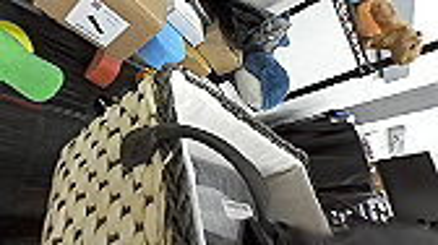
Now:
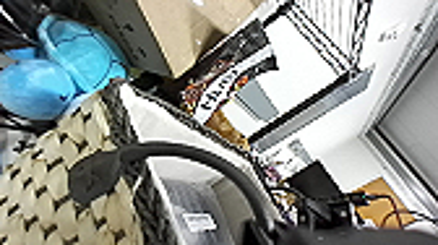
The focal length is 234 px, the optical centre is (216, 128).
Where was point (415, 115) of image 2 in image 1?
out of view
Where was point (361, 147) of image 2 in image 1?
out of view
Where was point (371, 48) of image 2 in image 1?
out of view
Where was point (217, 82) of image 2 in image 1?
out of view
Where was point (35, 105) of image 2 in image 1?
out of view
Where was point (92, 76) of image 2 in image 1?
out of view
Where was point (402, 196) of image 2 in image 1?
out of view
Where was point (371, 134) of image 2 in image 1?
out of view
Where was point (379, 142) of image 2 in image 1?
out of view
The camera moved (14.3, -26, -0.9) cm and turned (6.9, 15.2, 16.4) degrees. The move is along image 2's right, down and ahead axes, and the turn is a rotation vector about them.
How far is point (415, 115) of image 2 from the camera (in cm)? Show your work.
In image 1: out of view, so can't triangulate
Estimated depth ≈ 270.0 cm
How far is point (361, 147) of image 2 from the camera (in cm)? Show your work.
In image 1: out of view, so can't triangulate
Estimated depth ≈ 365.8 cm
